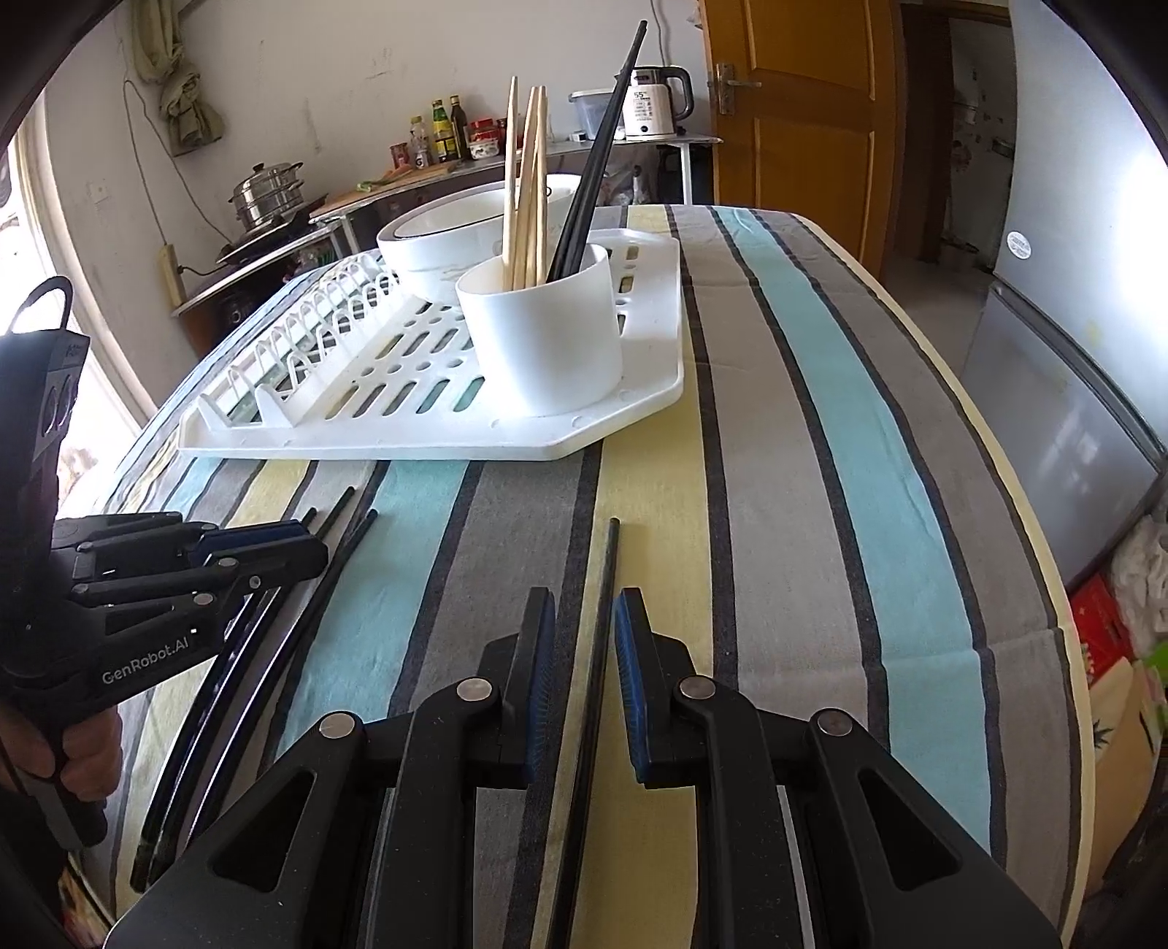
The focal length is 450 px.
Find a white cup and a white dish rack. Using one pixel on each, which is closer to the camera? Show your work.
White cup: at (545, 344), depth ≈ 17.2 cm
White dish rack: at (363, 370), depth ≈ 27.1 cm
Comparison: 17.2 < 27.1
Closer: white cup
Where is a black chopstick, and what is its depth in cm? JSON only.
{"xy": [569, 252], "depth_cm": 18.8}
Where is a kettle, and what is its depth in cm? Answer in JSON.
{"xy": [650, 117], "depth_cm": 90.6}
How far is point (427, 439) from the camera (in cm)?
19.7
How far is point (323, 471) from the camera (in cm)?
21.5
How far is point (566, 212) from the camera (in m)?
0.239
